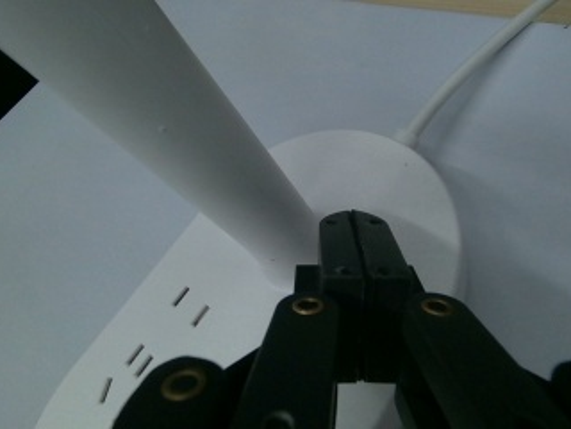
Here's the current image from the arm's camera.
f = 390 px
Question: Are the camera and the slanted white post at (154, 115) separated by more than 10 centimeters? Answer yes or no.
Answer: No

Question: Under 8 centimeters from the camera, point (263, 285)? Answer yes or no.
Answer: No

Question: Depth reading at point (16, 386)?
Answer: Approximately 19.9 centimeters

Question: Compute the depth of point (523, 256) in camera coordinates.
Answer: Approximately 12.4 centimeters

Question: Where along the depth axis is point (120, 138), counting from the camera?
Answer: Approximately 7.2 centimeters

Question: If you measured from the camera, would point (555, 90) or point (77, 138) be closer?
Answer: Point (555, 90)

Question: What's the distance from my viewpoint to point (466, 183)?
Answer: Approximately 14.6 centimeters

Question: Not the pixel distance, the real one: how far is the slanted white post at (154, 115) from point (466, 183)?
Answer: Approximately 12.1 centimeters

